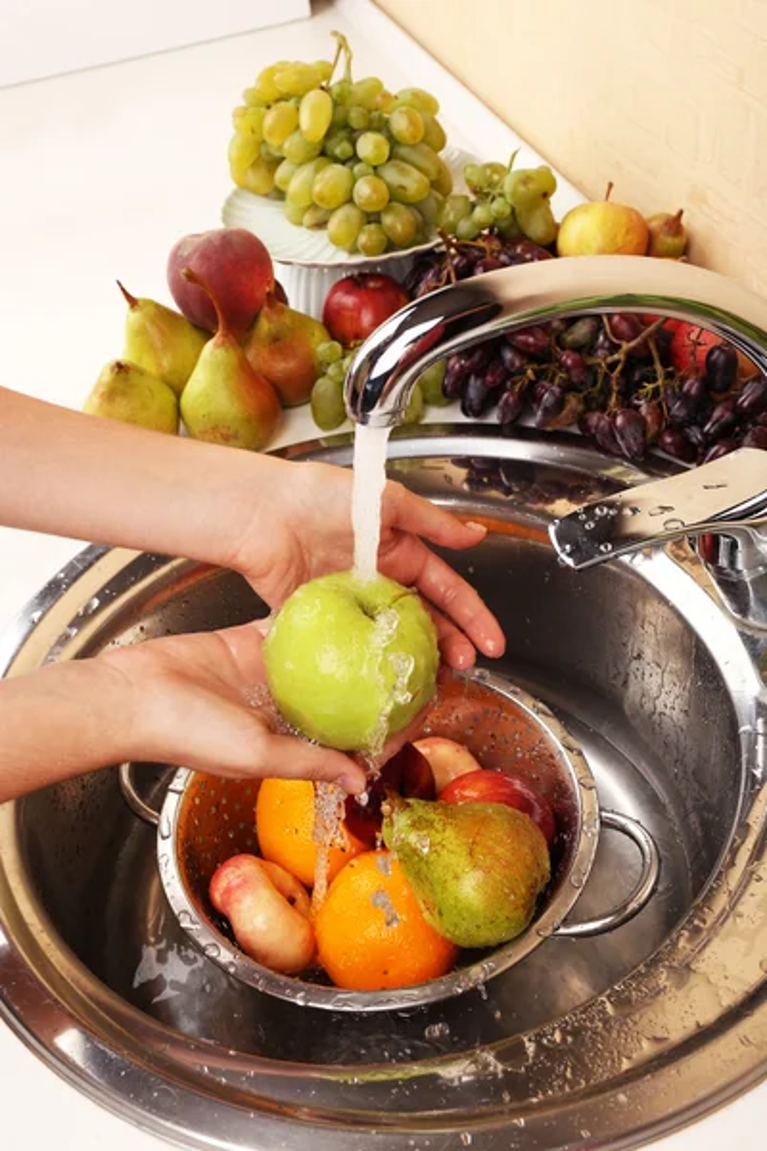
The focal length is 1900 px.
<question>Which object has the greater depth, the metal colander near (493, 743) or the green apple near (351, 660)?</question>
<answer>the metal colander</answer>
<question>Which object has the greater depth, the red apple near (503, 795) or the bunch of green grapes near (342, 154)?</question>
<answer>the bunch of green grapes</answer>
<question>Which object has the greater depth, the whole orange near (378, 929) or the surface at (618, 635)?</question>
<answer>the surface at (618, 635)</answer>
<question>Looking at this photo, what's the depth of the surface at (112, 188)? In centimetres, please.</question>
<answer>around 152.9 cm</answer>
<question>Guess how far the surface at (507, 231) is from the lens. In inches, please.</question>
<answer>around 46.8 in</answer>
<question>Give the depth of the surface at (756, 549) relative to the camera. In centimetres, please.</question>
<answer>around 94.1 cm</answer>
